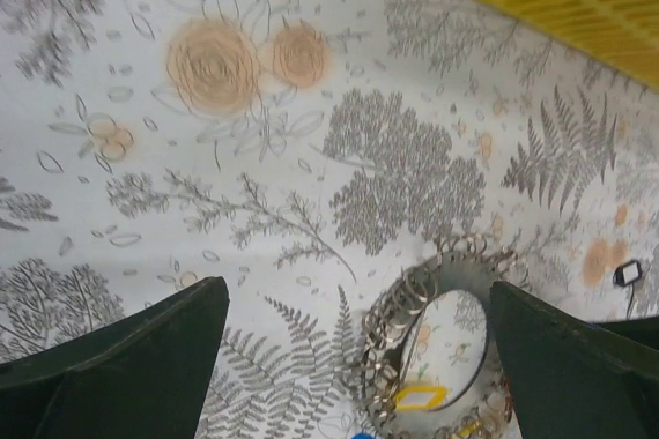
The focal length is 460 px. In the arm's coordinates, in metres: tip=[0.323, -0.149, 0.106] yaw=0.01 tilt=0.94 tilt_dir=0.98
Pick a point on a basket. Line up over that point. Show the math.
Basket: pixel (656, 15)
Going straight down, the gripper lands at: (250, 250)
Error right in the picture: about 0.184 m
Error up in the picture: about 0.117 m
Picture right, in the arm's axes = (cos(yaw), sin(yaw)) = (cos(0.01), sin(0.01)) = (1.000, 0.010)
Picture up, in the arm's axes = (-sin(yaw), cos(yaw)) = (-0.010, 1.000)
Move = error right * picture right + error up * picture up = 0.184 * (1.000, 0.010) + 0.117 * (-0.010, 1.000) = (0.183, 0.119) m
New position = tip + move = (0.323, -0.149) + (0.183, 0.119) = (0.506, -0.030) m
Length of the move = sqrt(0.183^2 + 0.119^2) = 0.218 m
Lined up before moving (within 0.02 m)? 0.218 >= 0.02, so no
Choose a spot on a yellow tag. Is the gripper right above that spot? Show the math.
Yellow tag: pixel (420, 396)
Going straight down, the gripper lands at: (250, 250)
Error right in the picture: about 0.115 m
Error up in the picture: about -0.112 m
Picture right, in the arm's axes = (cos(yaw), sin(yaw)) = (cos(0.01), sin(0.01)) = (1.000, 0.010)
Picture up, in the arm's axes = (-sin(yaw), cos(yaw)) = (-0.010, 1.000)
Move = error right * picture right + error up * picture up = 0.115 * (1.000, 0.010) + (-0.112) * (-0.010, 1.000) = (0.116, -0.111) m
New position = tip + move = (0.323, -0.149) + (0.116, -0.111) = (0.439, -0.260) m
Length of the move = sqrt(0.116^2 + (-0.111)^2) = 0.161 m
Lined up (within 0.02 m)? 0.161 >= 0.02, so no
